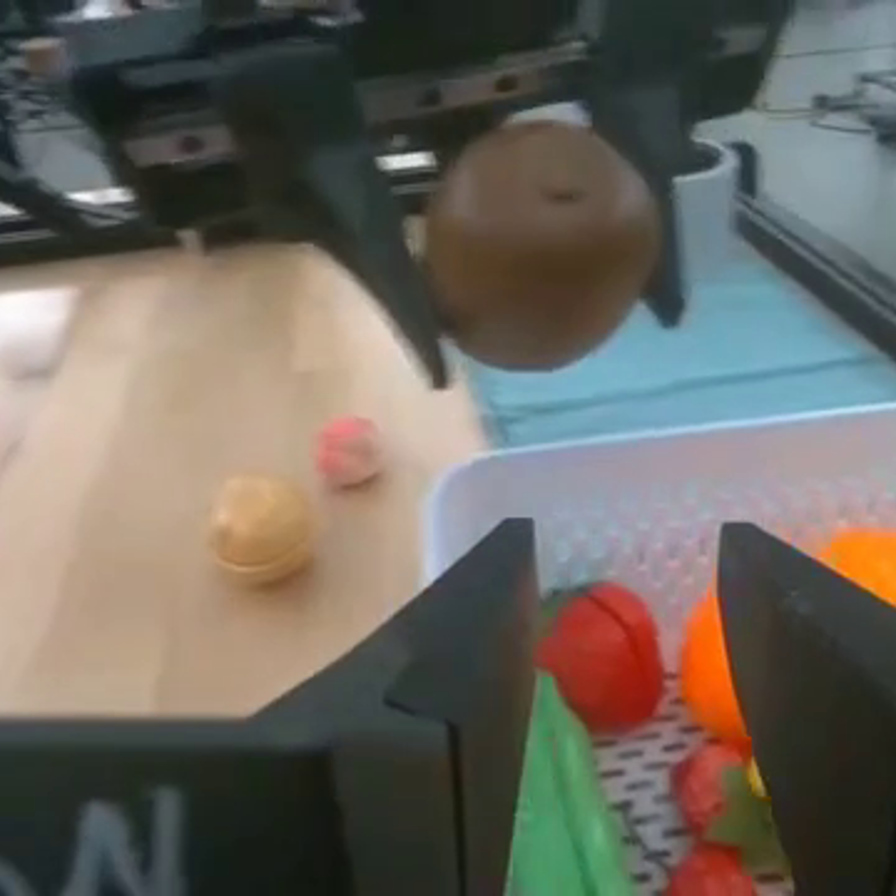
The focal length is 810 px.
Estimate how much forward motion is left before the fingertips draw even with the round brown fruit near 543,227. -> Roughly 71 millimetres.
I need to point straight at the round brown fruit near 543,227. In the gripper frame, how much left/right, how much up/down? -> Shift 12 millimetres left and 39 millimetres up.
